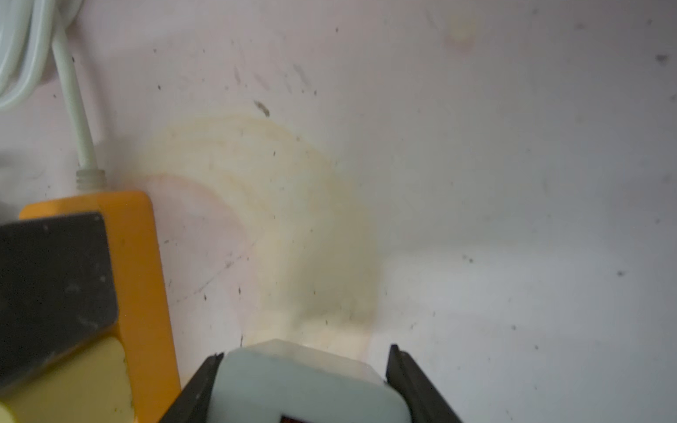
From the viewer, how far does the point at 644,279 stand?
13.3 centimetres

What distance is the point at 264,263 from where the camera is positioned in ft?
0.478

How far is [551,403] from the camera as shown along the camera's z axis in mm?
142

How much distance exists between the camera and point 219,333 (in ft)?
0.500

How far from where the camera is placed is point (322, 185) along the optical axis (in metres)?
0.138

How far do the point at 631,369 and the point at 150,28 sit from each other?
25.9cm

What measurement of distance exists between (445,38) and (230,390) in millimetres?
142

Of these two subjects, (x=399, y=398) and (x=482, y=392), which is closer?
(x=399, y=398)

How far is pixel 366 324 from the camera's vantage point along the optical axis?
145mm

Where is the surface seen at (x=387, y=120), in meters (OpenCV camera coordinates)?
(0.021, -0.038, 0.133)

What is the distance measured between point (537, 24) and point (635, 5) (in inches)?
1.26

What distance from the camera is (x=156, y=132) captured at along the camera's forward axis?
14.2 cm

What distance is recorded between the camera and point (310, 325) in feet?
0.485

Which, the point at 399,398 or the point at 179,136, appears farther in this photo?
the point at 179,136

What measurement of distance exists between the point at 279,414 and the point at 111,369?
0.096 metres

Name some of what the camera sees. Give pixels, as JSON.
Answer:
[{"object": "white charger", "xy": [309, 410]}]

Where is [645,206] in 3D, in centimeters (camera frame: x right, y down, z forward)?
(11.7, -0.2, 12.9)
